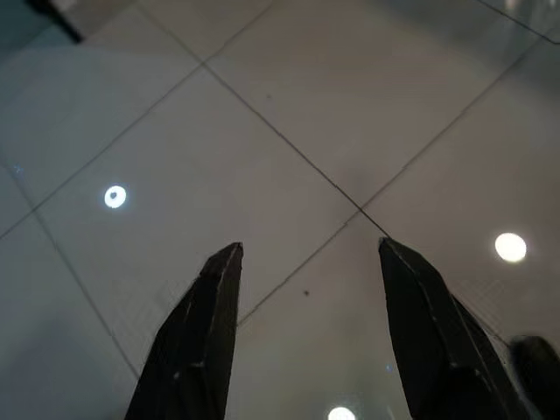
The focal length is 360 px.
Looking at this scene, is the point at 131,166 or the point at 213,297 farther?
the point at 131,166

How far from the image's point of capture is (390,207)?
2.587 ft

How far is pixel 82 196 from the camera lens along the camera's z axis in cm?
93.3

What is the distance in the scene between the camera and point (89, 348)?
0.826 meters

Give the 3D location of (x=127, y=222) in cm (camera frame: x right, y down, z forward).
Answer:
(-39.0, 3.3, 88.7)

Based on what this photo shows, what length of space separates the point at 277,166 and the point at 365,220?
0.238m

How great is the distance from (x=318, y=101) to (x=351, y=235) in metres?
0.340

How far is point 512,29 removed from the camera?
0.858m

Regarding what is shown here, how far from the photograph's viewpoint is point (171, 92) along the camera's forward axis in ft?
3.197

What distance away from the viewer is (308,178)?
0.834m

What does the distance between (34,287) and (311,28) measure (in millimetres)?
955

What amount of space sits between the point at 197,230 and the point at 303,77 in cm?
45.7

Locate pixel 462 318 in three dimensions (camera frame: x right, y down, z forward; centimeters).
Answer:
(3.6, 2.3, 7.5)

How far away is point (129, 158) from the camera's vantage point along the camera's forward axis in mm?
940

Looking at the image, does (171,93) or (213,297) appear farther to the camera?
(171,93)

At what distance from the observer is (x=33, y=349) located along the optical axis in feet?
2.788

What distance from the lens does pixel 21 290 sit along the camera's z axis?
89.6cm

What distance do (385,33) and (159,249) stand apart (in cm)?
75.9

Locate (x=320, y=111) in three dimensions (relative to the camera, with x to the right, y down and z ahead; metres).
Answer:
(0.082, -0.234, 0.871)

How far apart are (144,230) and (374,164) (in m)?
0.561
